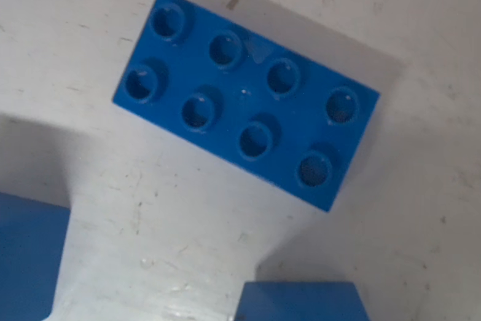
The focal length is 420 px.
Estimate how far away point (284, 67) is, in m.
0.106
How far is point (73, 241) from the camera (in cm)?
12.7
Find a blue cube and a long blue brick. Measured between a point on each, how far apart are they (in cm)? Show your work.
Blue cube: at (300, 317), depth ≈ 9.4 cm
Long blue brick: at (246, 98), depth ≈ 10.6 cm
Gap across the image ≈ 4.9 cm
Depth gap = 10.6 − 9.4 = 1.2 cm
Distance = √(gap across the image² + depth gap²) = √(4.9² + 1.2²) = 5.0 cm
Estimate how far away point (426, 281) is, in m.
0.120
